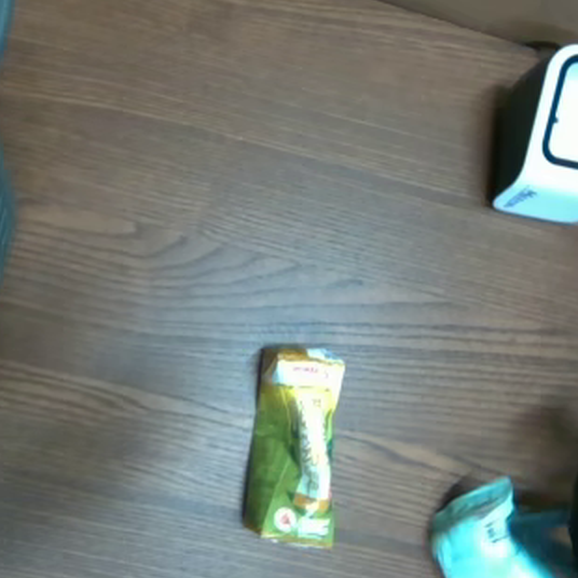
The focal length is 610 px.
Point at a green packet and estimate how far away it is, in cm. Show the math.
Pixel: (289, 478)
Edges: (287, 541), (300, 349)
Size in pixels = √((300 − 287)² + (541 − 349)²) = 192 px
Actual size ≈ 13.1 cm
Depth = focal length × actual size ÷ size in pixels = 610 × 13.1 ÷ 192 = 41.6 cm
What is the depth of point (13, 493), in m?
0.424
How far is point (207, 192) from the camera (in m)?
0.485
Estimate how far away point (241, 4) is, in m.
0.517
